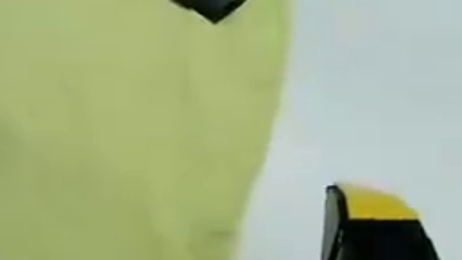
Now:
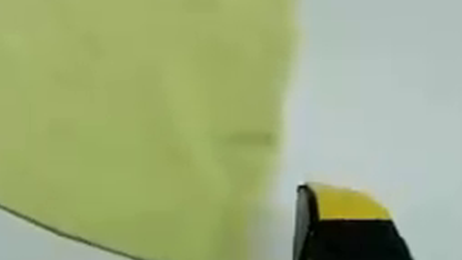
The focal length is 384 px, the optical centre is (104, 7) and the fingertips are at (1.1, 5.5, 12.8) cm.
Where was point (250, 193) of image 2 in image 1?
out of view
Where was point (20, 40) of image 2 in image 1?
[19, 113]
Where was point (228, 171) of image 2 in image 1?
[193, 256]
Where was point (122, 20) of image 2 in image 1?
[115, 110]
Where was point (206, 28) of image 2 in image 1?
[190, 127]
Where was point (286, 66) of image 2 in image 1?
[260, 166]
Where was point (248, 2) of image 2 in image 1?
[233, 106]
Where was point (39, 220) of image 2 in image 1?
out of view
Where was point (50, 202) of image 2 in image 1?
[30, 259]
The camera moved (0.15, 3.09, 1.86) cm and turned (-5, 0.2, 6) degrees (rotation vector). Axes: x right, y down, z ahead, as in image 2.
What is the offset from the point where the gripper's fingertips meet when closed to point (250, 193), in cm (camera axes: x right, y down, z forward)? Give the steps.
Same point in image 1: out of view, so can't triangulate
Estimated depth: about 12.6 cm
Right of the camera: about 5.5 cm
Down from the camera: about 7.0 cm
Offset = (right, down, depth) - fingertips = (5.5, 7.0, 12.6) - (1.1, 5.5, 12.8) = (4.4, 1.5, -0.2) cm
Between the fingers? maybe
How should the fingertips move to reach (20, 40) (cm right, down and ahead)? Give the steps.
Same point in image 1: (19, 113)
Lens distortion: too large to triangulate
Estimated depth: about 19.3 cm
Right of the camera = (x - centre x) * depth / focal length = (20 - 104) * 19.3 / 384 = -4.2 cm
Down from the camera = (y - centre y) * depth / focal length = (40 - 7) * 19.3 / 384 = 1.7 cm
Offset = (right, down, depth) - fingertips = (-4.2, 1.7, 19.3) - (1.1, 5.5, 12.8) = (-5.3, -3.8, 6.5) cm
Between the fingers? no
